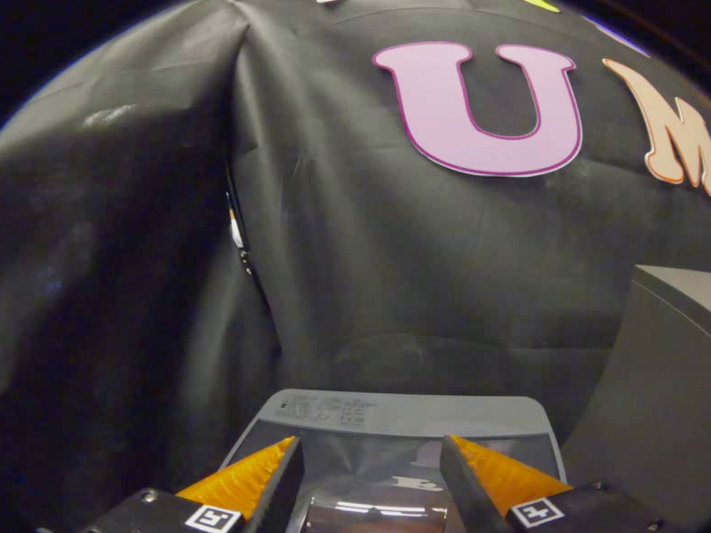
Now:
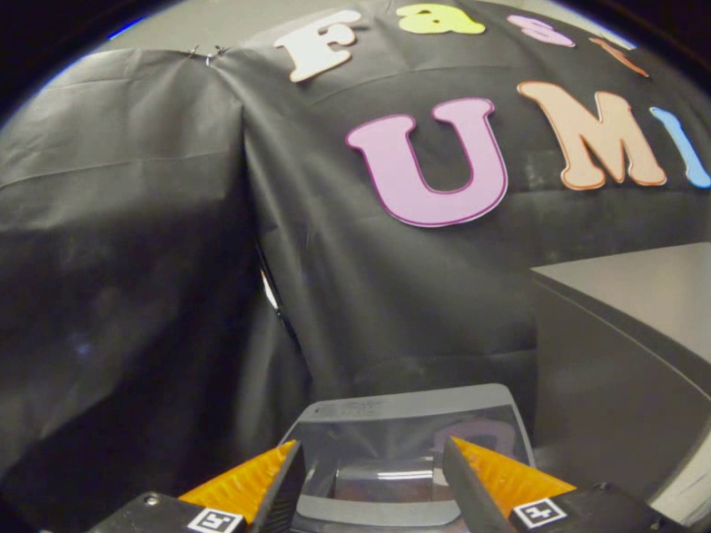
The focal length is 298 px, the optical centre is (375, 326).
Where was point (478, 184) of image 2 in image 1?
[544, 137]
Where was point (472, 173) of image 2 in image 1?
[538, 123]
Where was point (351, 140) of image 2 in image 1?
[380, 59]
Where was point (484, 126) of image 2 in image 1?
[561, 79]
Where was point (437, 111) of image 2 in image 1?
[503, 49]
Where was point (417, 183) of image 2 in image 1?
[462, 118]
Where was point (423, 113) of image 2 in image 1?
[484, 48]
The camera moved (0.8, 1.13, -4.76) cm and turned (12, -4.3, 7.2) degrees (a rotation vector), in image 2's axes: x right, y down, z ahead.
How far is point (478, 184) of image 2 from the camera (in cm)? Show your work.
Match in image 1: (544, 137)
Lens distortion: too large to triangulate
Estimated depth: about 14.6 cm
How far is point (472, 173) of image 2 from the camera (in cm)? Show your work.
Match in image 1: (538, 123)
Lens distortion: too large to triangulate
Estimated depth: about 14.4 cm
